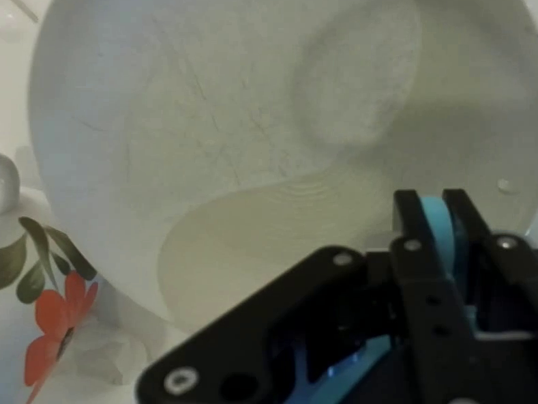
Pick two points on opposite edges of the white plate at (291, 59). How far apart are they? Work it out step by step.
Actual span: about 20.4 cm
Edges: (37, 159), (527, 11)
Apparent span = sqrt((527 - 37)^2 + (159 - 11)^2) = 512 px
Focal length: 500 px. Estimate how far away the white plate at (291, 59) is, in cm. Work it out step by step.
Depth = focal length * actual span / apparent span = 500 * 20.4 / 512 = 19.9 cm
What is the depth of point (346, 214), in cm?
24.7
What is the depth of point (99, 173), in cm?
22.5
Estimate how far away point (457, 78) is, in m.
0.212
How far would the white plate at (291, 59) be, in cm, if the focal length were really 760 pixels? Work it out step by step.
Depth = focal length * actual span / apparent span = 760 * 20.4 / 512 = 30.3 cm
